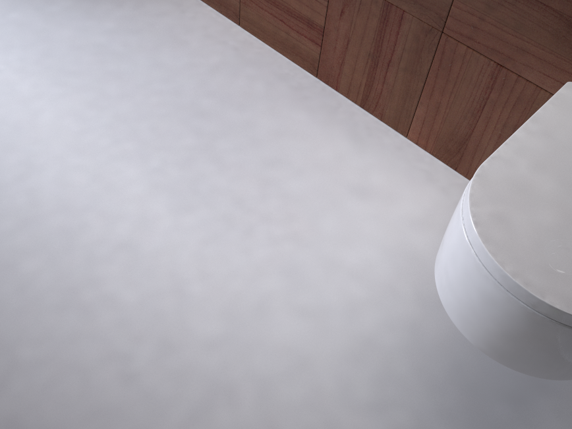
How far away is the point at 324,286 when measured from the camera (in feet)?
4.01

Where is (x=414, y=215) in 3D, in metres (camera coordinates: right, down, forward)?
(0.30, 0.00, 1.36)

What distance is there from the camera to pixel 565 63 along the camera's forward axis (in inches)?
44.0

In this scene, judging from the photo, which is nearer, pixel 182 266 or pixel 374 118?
pixel 182 266

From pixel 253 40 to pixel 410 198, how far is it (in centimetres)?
70

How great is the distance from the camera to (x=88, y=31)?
1692mm

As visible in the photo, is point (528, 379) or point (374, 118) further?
point (374, 118)

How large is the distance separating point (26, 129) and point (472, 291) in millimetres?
1133

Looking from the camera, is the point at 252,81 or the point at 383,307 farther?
the point at 252,81

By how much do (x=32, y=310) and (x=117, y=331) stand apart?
0.57ft

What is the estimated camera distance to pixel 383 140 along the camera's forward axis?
1.51 metres

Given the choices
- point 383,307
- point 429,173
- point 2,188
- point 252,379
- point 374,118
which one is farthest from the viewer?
point 374,118

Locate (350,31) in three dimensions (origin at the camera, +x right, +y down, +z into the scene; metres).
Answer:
(0.16, -0.45, 1.46)

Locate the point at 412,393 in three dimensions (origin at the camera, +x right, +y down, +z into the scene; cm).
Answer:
(24, 34, 109)

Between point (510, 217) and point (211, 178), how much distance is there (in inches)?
29.9

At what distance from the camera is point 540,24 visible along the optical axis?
1110 mm

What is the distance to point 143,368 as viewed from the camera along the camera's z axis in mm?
1079

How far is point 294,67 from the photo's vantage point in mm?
1665

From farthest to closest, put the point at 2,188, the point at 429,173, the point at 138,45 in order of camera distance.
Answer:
the point at 138,45 > the point at 429,173 > the point at 2,188

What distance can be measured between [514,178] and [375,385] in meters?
0.48

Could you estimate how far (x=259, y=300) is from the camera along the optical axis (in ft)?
3.90

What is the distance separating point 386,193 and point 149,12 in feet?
3.08

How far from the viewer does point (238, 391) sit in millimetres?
1067
